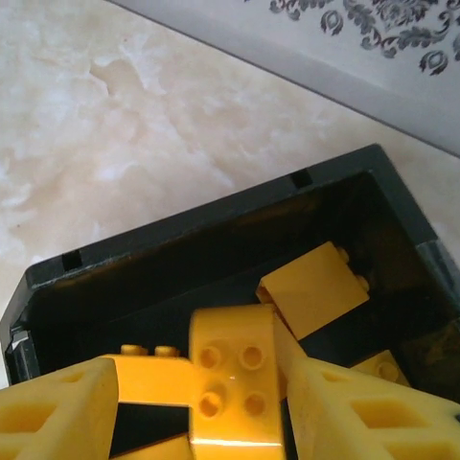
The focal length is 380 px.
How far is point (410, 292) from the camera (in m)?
0.143
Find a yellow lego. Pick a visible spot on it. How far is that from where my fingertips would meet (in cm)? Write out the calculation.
Where the fingertips would meet: pixel (203, 376), depth: about 9.3 cm
Yellow lego: pixel (313, 289), depth: about 17.1 cm
Ahead = object depth - fingertip depth = 17.1 - 9.3 = 7.8 cm
Right of the fingertips: about 5.1 cm
Down from the fingertips: about -1.0 cm
Total distance = sqrt(ahead^2 + right^2 + down^2) = sqrt(7.8^2 + 5.1^2 + (-1.0)^2) = 9.4 cm
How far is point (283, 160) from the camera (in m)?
0.234
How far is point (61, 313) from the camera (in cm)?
16.3
